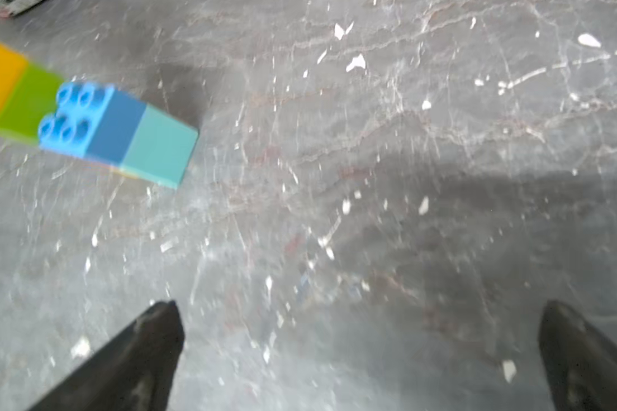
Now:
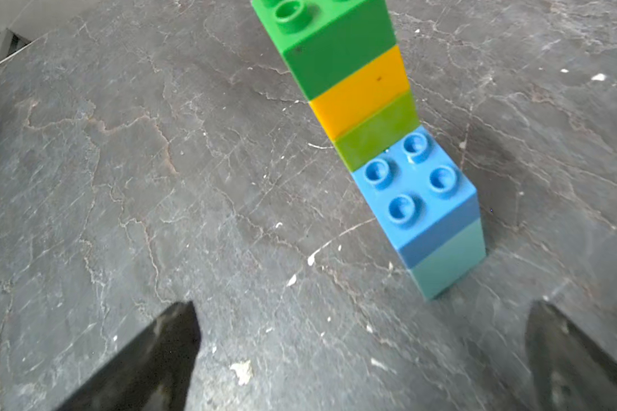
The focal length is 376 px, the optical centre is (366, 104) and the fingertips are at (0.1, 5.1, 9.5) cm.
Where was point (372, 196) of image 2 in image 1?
[48, 143]
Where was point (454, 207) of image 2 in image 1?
[106, 106]
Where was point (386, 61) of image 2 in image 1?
out of view
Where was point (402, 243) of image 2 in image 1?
[82, 152]
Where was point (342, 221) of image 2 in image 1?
[104, 198]
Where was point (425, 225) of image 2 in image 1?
[92, 131]
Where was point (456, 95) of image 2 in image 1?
[142, 58]
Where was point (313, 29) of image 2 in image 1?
out of view
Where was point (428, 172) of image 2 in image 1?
[83, 97]
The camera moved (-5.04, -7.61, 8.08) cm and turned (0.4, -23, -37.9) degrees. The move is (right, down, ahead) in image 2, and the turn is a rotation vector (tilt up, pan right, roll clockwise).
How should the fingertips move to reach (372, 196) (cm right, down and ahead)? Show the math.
Match in image 1: (48, 143)
Lens distortion: small
Corrected for the turn = (48, 143) rotated by (-0.4, 23, 37.9) degrees = (273, 17)
Disparity in y = 17 − 196 = -179 px
Pixels from centre = 17 − 104 = -87 px
Depth = (focal length × move down − pixels from centre × move ahead) / disparity = (376 × (-7.61) − (-87) × 8.08) / (-179) = (-2861.36 − (-702.96)) / (-179) = -2158.4 / (-179) = 12.1 cm
Right of the camera ≈ 0.2 cm
Down from the camera ≈ 2.7 cm
Offset = (right, down, depth) − fingertips = (0.2, 2.7, 12.1) − (0.1, 5.1, 9.5) = (0.1, -2.4, 2.6) cm
Between the fingers? no
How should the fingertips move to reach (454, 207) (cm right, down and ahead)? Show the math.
Match in image 1: (106, 106)
Lens distortion: small
Corrected for the turn = (106, 106) rotated by (-0.4, 23, 37.9) degrees = (322, 16)
Disparity in y = 16 − 207 = -191 px
Pixels from centre = 16 − 104 = -88 px
Depth = (focal length × move down − pixels from centre × move ahead) / disparity = (376 × (-7.61) − (-88) × 8.08) / (-191) = (-2861.36 − (-711.04)) / (-191) = -2150.32 / (-191) = 11.3 cm
Right of the camera ≈ 2.6 cm
Down from the camera ≈ 2.9 cm
Offset = (right, down, depth) − fingertips = (2.6, 2.9, 11.3) − (0.1, 5.1, 9.5) = (2.5, -2.2, 1.8) cm
Between the fingers? no
